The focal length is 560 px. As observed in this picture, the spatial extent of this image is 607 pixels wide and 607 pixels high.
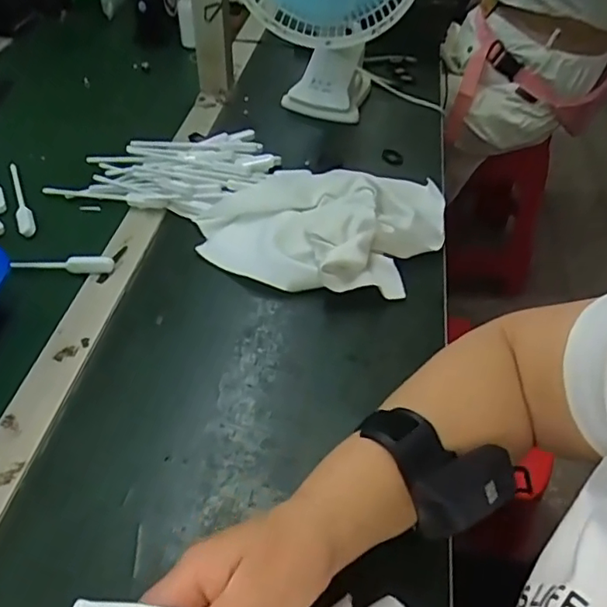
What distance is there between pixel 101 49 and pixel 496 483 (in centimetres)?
86.4

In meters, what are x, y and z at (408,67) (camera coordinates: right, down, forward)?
(0.162, -0.362, 0.862)

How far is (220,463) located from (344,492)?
0.127 m

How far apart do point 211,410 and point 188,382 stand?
0.036 m

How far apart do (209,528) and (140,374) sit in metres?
0.148

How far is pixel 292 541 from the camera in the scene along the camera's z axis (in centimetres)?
28.7

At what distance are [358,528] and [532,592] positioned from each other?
3.82 inches

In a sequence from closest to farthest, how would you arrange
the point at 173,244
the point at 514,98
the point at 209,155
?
the point at 173,244, the point at 209,155, the point at 514,98

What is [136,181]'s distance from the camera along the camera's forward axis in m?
0.621

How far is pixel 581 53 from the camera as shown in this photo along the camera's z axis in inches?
40.89

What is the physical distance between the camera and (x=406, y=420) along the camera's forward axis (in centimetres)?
34.5

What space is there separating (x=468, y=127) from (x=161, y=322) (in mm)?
838

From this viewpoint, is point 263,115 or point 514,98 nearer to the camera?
point 263,115

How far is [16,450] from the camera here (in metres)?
0.410

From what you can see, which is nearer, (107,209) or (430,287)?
(430,287)

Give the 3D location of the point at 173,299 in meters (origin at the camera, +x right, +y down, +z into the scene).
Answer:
(-0.121, -0.004, 0.522)

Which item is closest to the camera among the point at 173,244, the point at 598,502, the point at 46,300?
the point at 598,502

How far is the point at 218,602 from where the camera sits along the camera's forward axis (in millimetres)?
261

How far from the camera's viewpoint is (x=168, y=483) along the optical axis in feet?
1.305

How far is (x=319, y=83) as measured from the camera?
74.8 centimetres

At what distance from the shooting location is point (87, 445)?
1.357 feet

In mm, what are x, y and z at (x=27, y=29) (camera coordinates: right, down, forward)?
(-467, -463, 949)

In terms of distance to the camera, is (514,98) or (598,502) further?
(514,98)
